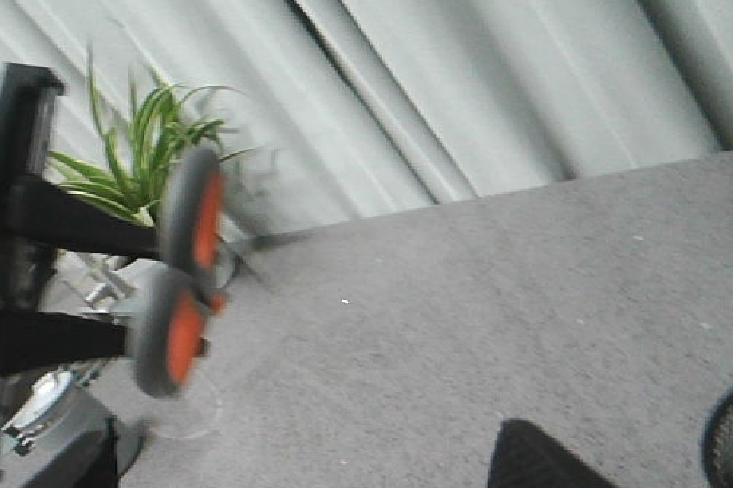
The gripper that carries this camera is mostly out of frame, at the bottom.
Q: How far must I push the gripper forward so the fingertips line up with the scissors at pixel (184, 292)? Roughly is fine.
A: Approx. 128 millimeters.
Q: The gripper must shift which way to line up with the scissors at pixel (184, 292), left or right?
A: Left.
